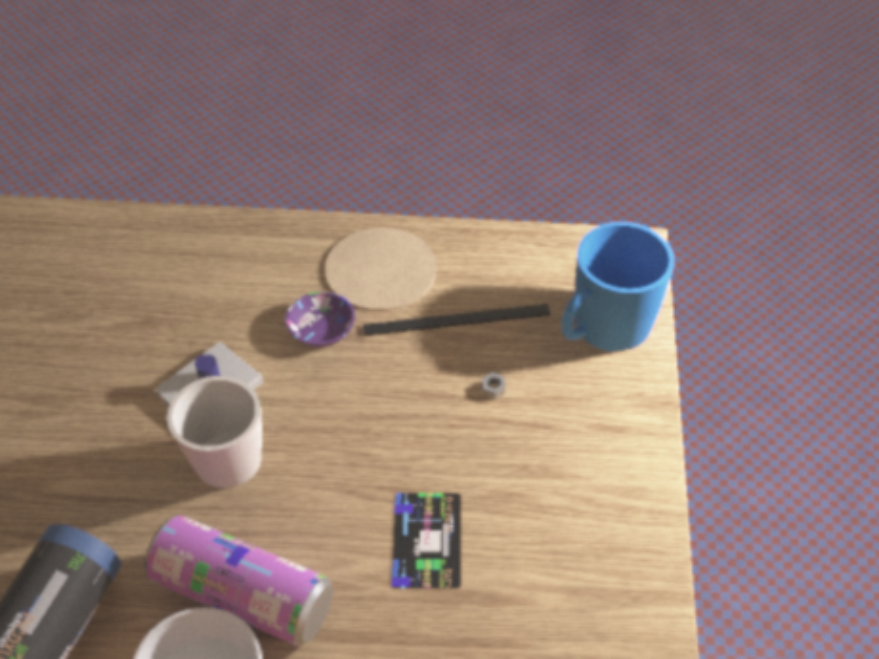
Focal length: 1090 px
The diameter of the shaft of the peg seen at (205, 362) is 19 millimetres.
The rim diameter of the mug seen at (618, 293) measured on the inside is 75 millimetres.
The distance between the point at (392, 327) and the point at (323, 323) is 62 millimetres.
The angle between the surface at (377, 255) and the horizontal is 0°.
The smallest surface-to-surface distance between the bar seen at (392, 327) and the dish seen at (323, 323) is 11 millimetres.
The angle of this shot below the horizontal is 50°.
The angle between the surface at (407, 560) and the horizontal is 0°.
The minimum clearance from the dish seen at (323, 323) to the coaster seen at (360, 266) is 11 millimetres.
